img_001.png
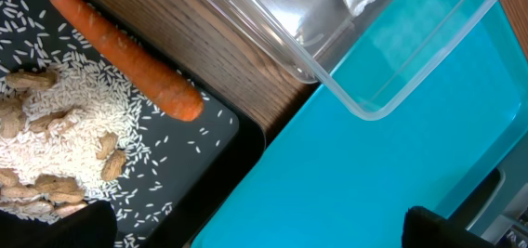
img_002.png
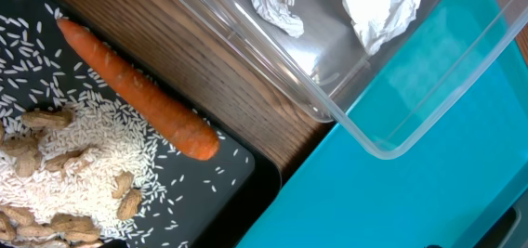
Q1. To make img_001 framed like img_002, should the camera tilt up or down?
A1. Up.

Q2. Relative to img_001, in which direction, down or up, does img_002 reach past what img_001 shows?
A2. Up.

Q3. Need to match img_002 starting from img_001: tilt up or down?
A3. Up.

